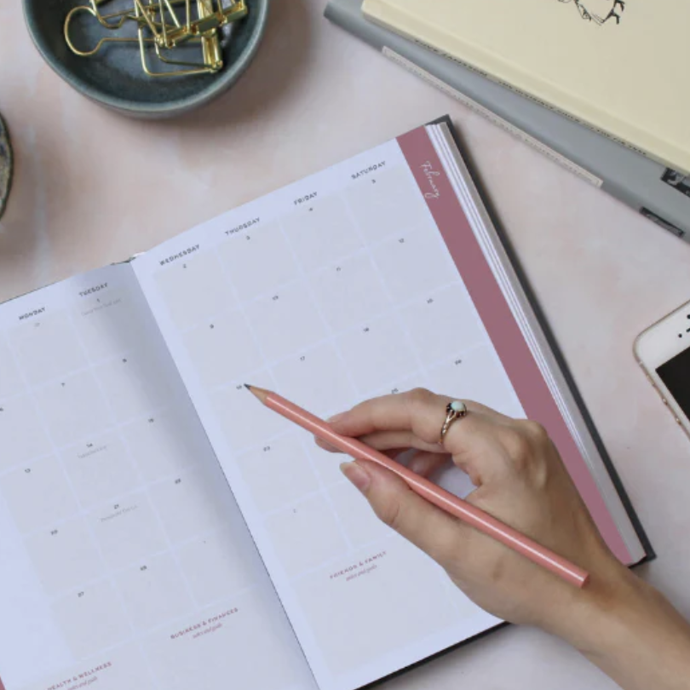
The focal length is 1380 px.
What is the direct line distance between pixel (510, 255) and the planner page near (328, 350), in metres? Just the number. 0.101
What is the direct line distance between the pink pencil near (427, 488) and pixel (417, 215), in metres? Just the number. 0.154
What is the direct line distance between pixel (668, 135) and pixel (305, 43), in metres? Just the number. 0.183
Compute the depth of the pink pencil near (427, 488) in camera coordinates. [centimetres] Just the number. 56.6
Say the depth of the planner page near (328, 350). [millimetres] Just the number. 651
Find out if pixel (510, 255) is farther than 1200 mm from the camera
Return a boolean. False
